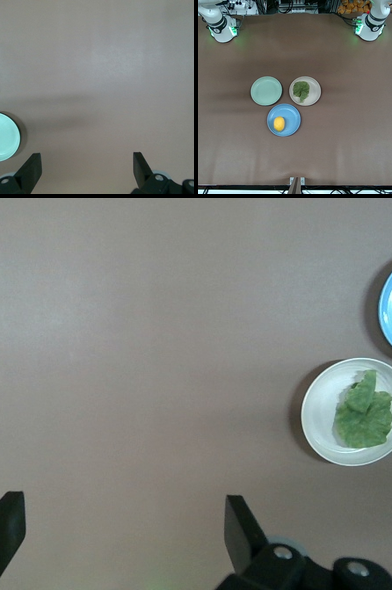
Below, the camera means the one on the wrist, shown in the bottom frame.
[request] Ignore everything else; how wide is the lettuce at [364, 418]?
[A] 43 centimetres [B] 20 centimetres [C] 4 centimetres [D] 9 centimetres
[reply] [D]
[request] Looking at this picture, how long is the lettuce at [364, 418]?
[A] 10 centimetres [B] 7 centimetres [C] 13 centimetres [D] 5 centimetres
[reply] [C]
